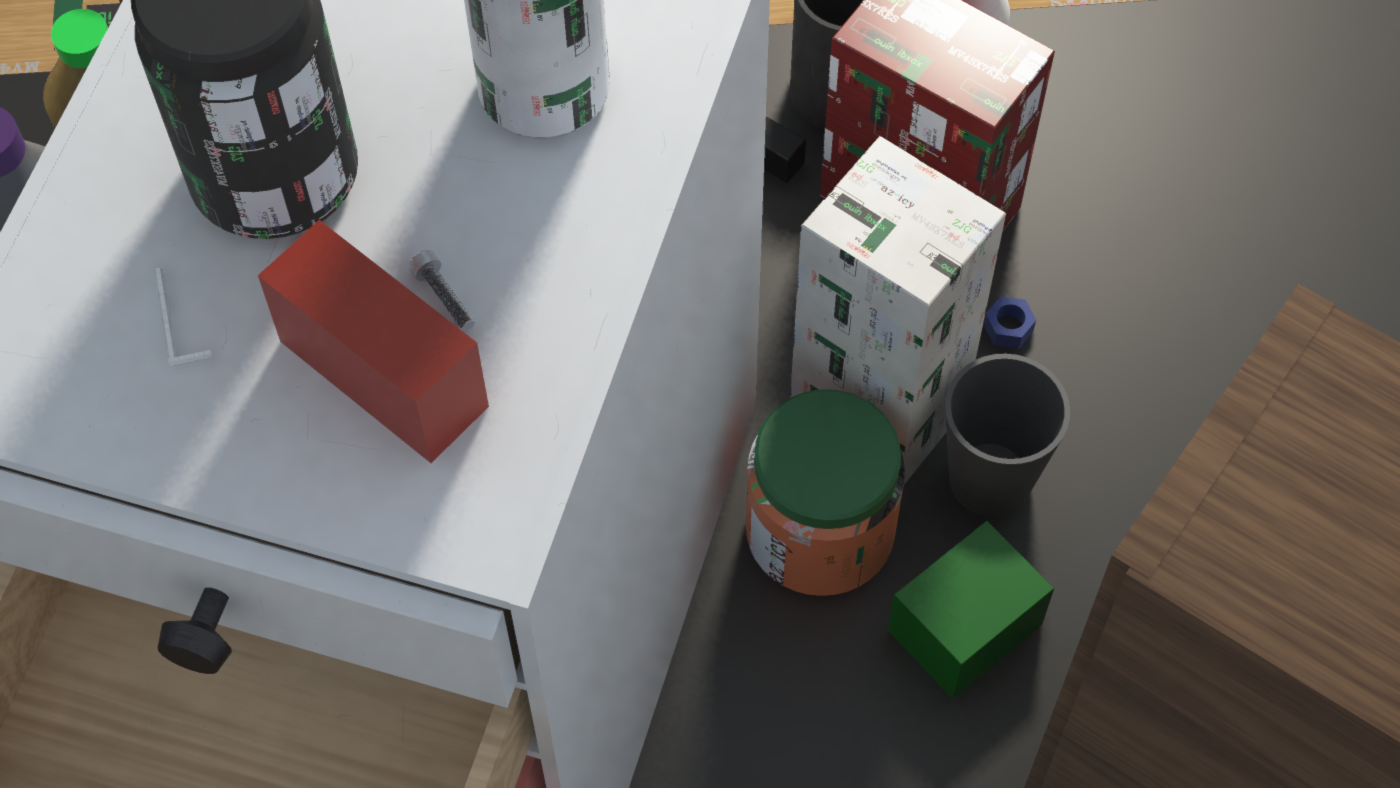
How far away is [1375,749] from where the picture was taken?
2.980ft

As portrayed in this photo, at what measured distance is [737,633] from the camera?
1.251 meters

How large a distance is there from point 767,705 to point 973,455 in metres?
0.175

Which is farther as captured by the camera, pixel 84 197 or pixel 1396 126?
pixel 1396 126

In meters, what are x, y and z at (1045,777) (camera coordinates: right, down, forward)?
(0.174, 0.194, 1.151)

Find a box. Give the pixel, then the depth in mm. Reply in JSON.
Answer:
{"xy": [894, 291], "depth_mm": 1118}

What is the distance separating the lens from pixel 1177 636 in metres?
0.940

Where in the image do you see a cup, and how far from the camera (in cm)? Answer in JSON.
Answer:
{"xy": [1002, 425], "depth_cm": 128.4}

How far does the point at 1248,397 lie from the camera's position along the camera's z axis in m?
0.963

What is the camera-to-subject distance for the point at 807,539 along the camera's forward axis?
1193 millimetres

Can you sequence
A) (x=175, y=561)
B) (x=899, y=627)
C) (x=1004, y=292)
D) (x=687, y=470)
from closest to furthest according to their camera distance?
1. (x=175, y=561)
2. (x=687, y=470)
3. (x=899, y=627)
4. (x=1004, y=292)

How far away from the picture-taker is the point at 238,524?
0.829 metres

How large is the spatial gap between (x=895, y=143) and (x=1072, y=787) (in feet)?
1.241

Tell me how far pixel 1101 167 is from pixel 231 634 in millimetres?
656

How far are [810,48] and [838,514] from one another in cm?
31.7

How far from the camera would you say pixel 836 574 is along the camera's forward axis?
123.1 cm

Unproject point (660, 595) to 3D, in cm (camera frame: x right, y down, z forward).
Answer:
(-2.0, 10.1, 113.7)

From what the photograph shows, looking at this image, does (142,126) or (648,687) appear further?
(648,687)

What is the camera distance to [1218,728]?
98.3cm
